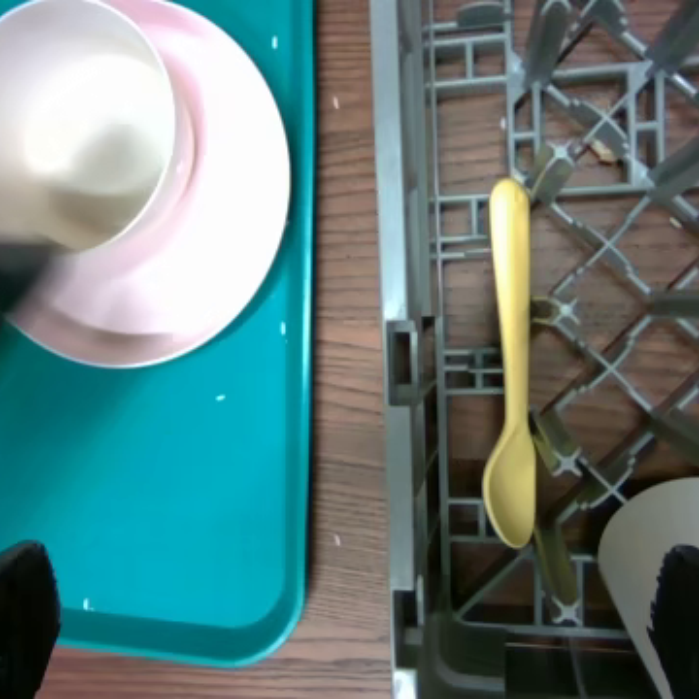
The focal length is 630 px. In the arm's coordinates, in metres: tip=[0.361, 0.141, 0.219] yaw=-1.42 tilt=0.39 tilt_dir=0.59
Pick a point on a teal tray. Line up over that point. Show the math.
Teal tray: at (98, 463)
Going straight down, the gripper lands at: (418, 420)
Offset right in the picture: about -0.187 m
Offset up in the picture: about -0.051 m
Picture right, in the arm's axes = (cos(yaw), sin(yaw)) = (cos(-1.42), sin(-1.42)) = (0.150, -0.989)
Picture up, in the arm's axes = (-sin(yaw), cos(yaw)) = (0.989, 0.150)
Move = offset right * picture right + offset up * picture up = -0.187 * (0.150, -0.989) + (-0.051) * (0.989, 0.150) = (-0.078, 0.177) m
Target = tip + move = (0.361, 0.141) + (-0.078, 0.177) = (0.283, 0.318) m
Distance to move = sqrt((-0.078)^2 + 0.177^2) = 0.193 m
Lined up before moving (within 0.02 m)? 0.193 >= 0.02, so no
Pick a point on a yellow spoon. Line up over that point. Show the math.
Yellow spoon: at (511, 463)
Going straight down, the gripper lands at: (418, 420)
Offset right in the picture: about 0.036 m
Offset up in the picture: about -0.026 m
Picture right, in the arm's axes = (cos(yaw), sin(yaw)) = (cos(-1.42), sin(-1.42)) = (0.150, -0.989)
Picture up, in the arm's axes = (-sin(yaw), cos(yaw)) = (0.989, 0.150)
Move = offset right * picture right + offset up * picture up = 0.036 * (0.150, -0.989) + (-0.026) * (0.989, 0.150) = (-0.020, -0.040) m
Target = tip + move = (0.361, 0.141) + (-0.020, -0.040) = (0.341, 0.101) m
Distance to move = sqrt((-0.020)^2 + (-0.040)^2) = 0.045 m
Lined up before moving (within 0.02 m)? 0.045 >= 0.02, so no
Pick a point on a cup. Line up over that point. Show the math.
Cup: at (72, 138)
Going straight down, the gripper lands at: (418, 420)
Offset right in the picture: about -0.196 m
Offset up in the picture: about 0.128 m
Picture right, in the arm's axes = (cos(yaw), sin(yaw)) = (cos(-1.42), sin(-1.42)) = (0.150, -0.989)
Picture up, in the arm's axes = (-sin(yaw), cos(yaw)) = (0.989, 0.150)
Move = offset right * picture right + offset up * picture up = -0.196 * (0.150, -0.989) + 0.128 * (0.989, 0.150) = (0.097, 0.213) m
Target = tip + move = (0.361, 0.141) + (0.097, 0.213) = (0.458, 0.354) m
Distance to move = sqrt(0.097^2 + 0.213^2) = 0.234 m
Lined up before moving (within 0.02 m)? 0.234 >= 0.02, so no
